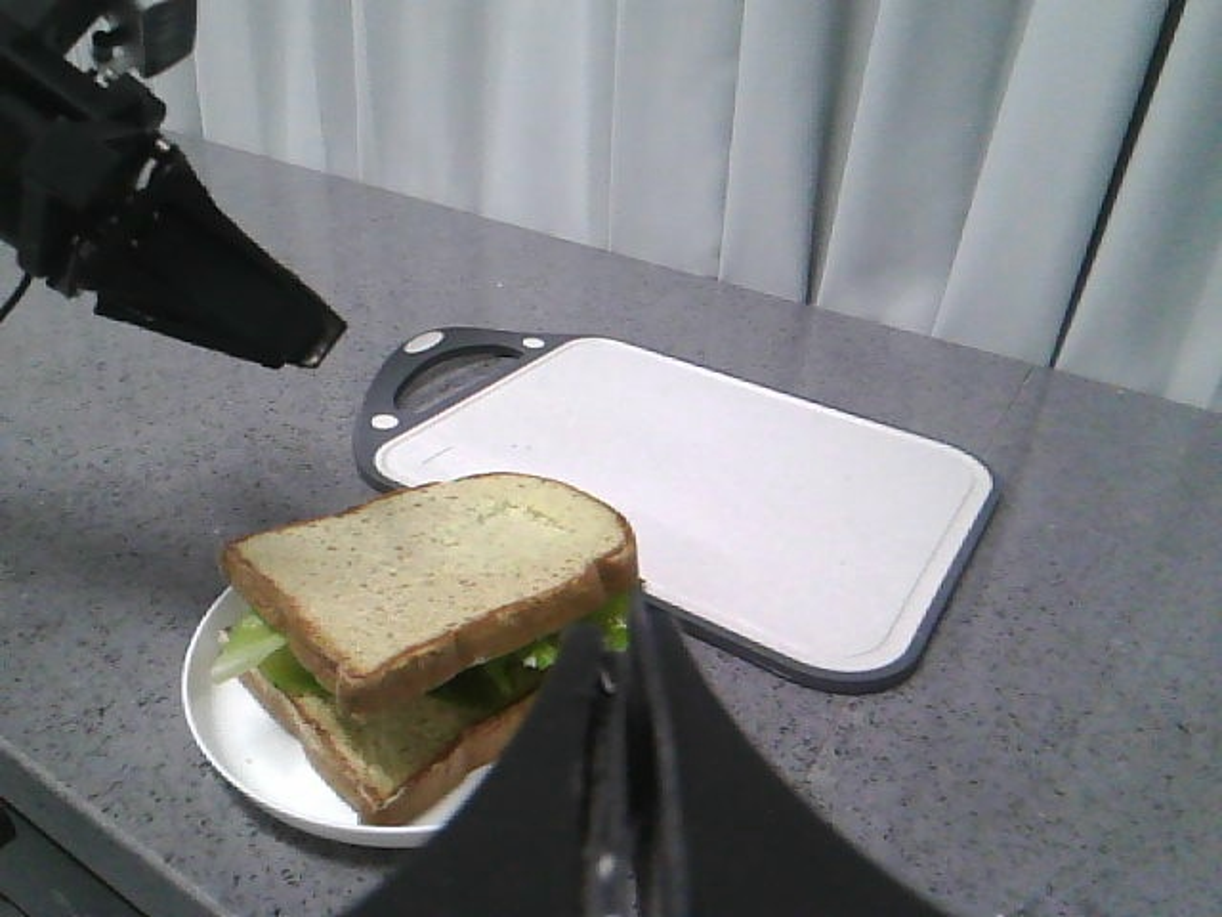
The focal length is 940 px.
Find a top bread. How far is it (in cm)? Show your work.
Pixel: (392, 593)
Endpoints: (282, 633), (629, 526)
Size in the image = √((629 − 282)² + (633 − 526)²) = 363 px
Real size ≈ 13.8 cm
Distance from the camera = focal length × real size ÷ size in the image = 940 × 13.8 ÷ 363 = 35.7 cm
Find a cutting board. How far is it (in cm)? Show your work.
Pixel: (808, 530)
Endpoints: (366, 394), (950, 588)
Size in the image = √((950 − 366)² + (588 − 394)²) = 615 px
Real size ≈ 35.3 cm
Distance from the camera = focal length × real size ÷ size in the image = 940 × 35.3 ÷ 615 = 54.0 cm
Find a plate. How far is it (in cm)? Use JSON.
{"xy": [252, 753], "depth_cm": 34.9}
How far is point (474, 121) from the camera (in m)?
0.915
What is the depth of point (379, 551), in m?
0.366
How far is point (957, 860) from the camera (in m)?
0.335
